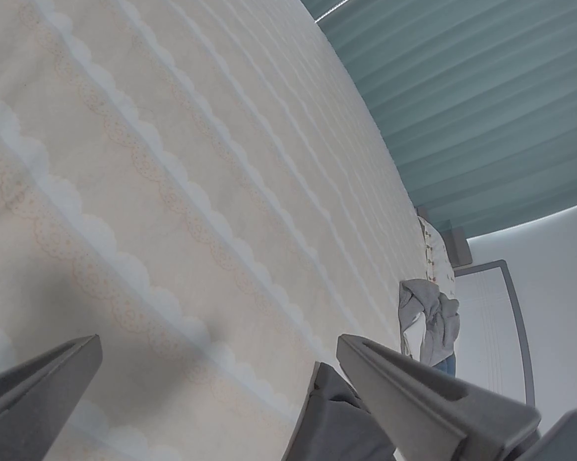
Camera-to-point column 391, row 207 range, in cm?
80.8
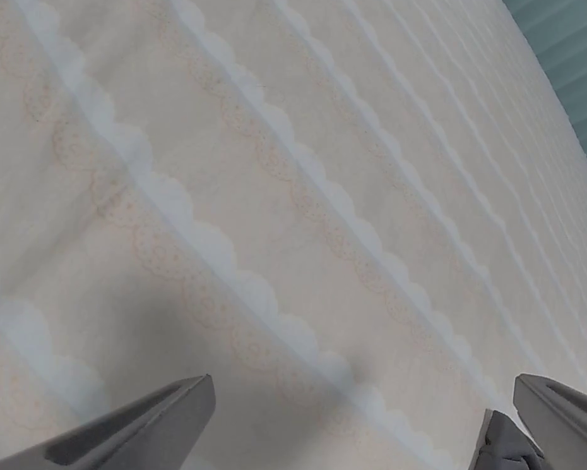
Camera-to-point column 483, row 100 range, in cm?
36.5
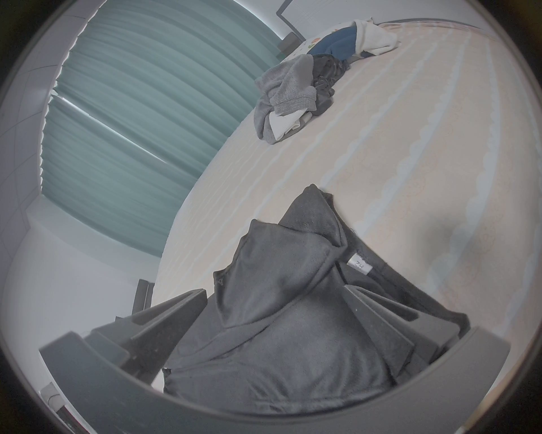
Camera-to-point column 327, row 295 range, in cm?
10.5
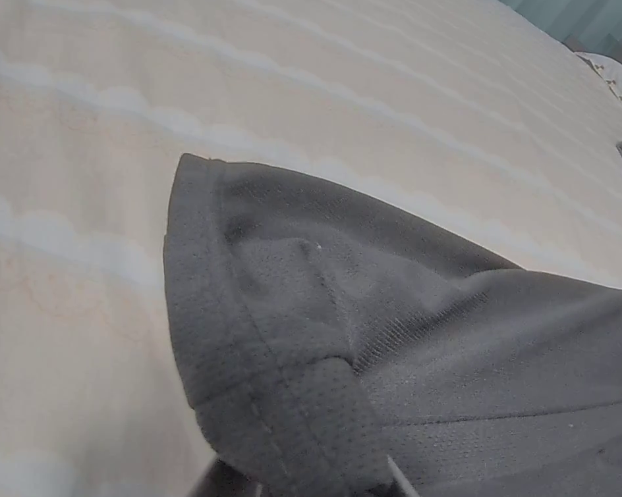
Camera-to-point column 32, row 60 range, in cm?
13.2
